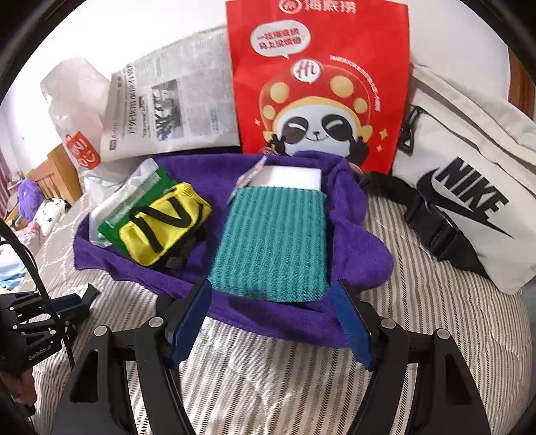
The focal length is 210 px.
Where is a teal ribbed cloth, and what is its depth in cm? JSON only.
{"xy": [271, 244], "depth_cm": 15.6}
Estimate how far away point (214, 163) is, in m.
0.295
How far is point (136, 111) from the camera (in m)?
0.270
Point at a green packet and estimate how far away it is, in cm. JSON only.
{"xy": [111, 224], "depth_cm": 19.1}
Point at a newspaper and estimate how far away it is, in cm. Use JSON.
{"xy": [174, 110], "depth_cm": 26.9}
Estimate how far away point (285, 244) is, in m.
0.155
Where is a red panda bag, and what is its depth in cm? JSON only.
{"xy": [318, 84], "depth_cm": 20.3}
